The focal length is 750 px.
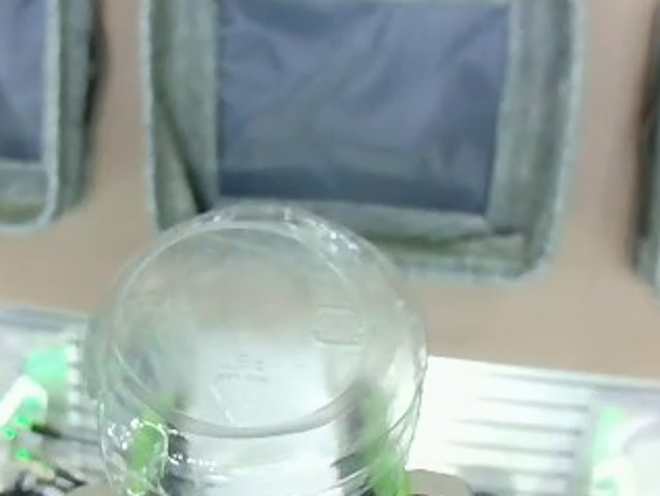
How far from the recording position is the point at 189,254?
0.383 ft

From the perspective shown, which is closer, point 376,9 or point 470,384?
point 376,9

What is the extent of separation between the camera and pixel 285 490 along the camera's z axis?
0.099 meters

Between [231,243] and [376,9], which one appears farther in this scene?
[376,9]

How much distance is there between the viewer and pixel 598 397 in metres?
0.790

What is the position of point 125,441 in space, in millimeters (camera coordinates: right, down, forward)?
(-28, 27, 102)

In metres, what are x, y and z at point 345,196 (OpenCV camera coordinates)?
(0.012, -0.040, 0.585)

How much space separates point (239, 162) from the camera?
57.9cm

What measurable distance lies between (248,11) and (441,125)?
16.6 cm

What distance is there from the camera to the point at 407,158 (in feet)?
1.875

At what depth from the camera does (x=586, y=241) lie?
58.8 centimetres

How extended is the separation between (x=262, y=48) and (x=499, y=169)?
7.80 inches

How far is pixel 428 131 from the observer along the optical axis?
22.17 inches

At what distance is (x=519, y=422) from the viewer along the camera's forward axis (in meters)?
0.813

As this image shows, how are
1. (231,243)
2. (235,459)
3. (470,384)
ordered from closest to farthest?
(235,459)
(231,243)
(470,384)

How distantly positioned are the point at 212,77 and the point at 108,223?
0.509 ft
